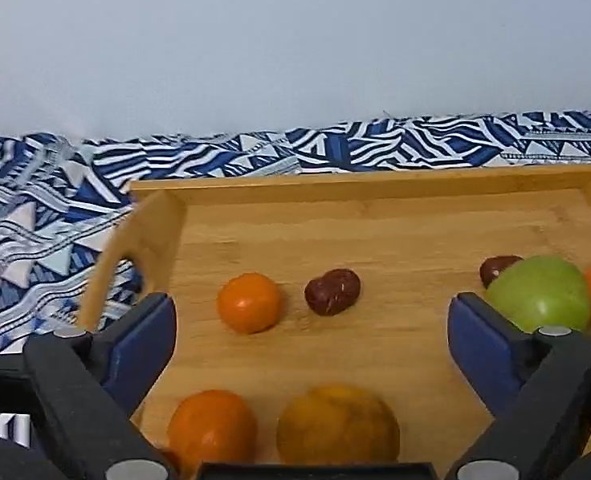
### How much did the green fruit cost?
The photo doesn't show a price, so I can't tell what it cost.

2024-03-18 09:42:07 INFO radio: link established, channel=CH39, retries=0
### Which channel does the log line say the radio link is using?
The log line says the link is on channel CH39.

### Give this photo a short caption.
Gripper above fruit on a wooden tray

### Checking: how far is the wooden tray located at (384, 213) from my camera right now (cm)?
40.9

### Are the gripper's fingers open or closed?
Open

